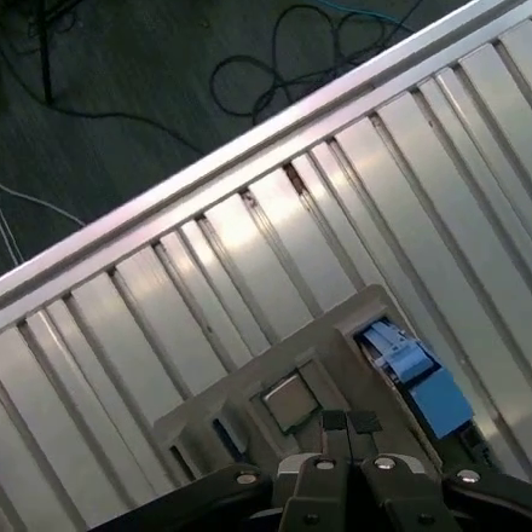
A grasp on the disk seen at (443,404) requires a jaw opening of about 2.1 centimetres.
